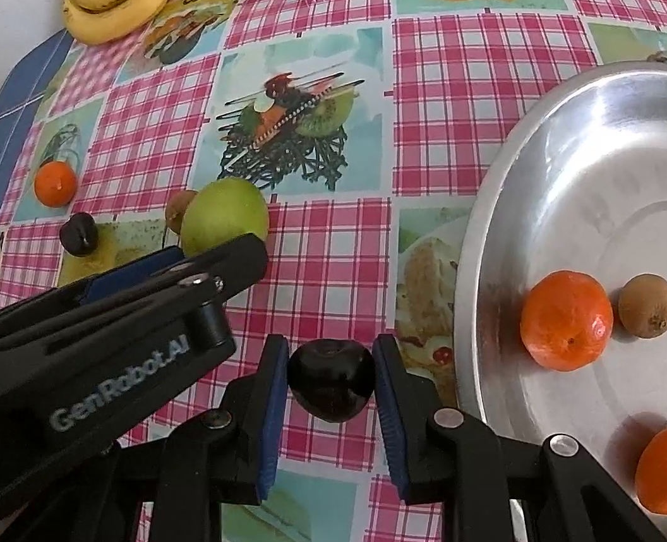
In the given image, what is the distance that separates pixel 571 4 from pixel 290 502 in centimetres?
33.1

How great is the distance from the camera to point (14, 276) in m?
0.27

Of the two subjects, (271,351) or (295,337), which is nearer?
(271,351)

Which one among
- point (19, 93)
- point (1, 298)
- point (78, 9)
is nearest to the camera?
point (1, 298)

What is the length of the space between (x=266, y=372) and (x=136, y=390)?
0.126 ft

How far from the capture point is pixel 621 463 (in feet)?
0.39

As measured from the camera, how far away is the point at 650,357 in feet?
0.42

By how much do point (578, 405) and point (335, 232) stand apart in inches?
5.46

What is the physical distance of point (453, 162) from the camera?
17.7 cm

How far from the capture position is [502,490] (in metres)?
0.06

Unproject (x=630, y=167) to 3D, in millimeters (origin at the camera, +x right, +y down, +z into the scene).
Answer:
(147, -48, 145)

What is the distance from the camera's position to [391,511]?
0.15 m

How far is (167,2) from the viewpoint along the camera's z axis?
1.026 feet

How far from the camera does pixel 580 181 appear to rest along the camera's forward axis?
15.1 cm

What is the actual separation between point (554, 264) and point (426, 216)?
0.06 metres

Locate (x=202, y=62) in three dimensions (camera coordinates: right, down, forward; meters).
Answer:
(-0.099, -0.156, 0.251)

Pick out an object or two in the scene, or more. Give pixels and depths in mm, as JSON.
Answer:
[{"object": "dark cherry", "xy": [331, 372], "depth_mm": 115}, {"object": "silver tray", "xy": [644, 167], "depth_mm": 142}, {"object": "brown fruit", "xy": [647, 306], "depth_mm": 114}]

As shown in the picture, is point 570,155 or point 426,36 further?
point 426,36
